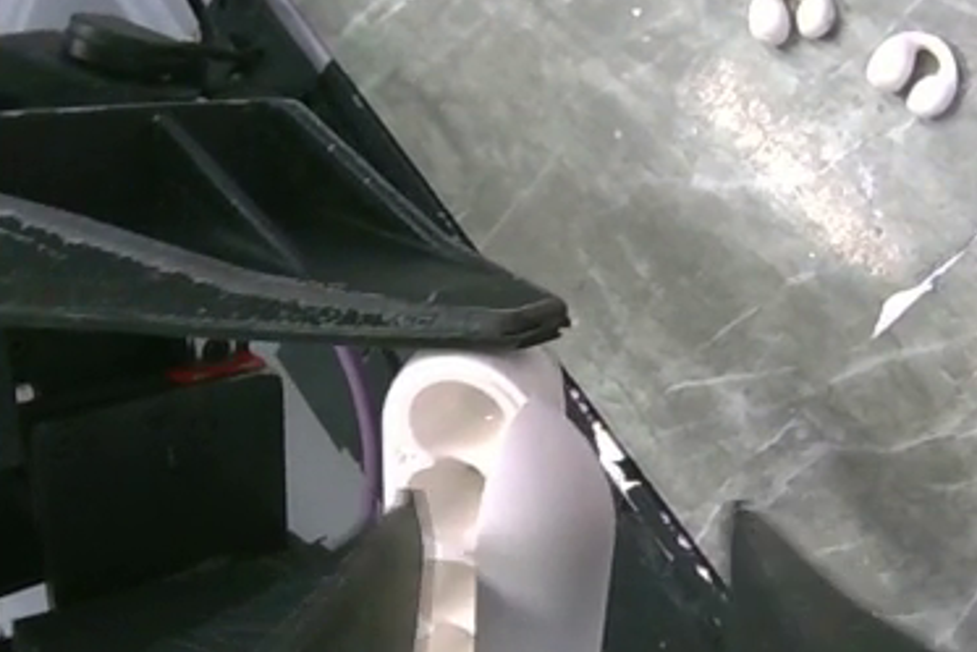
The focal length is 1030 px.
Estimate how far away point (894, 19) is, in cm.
32.5
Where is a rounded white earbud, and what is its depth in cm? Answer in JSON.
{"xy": [774, 22], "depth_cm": 33.7}
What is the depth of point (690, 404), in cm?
38.1
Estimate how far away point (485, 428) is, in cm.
14.6
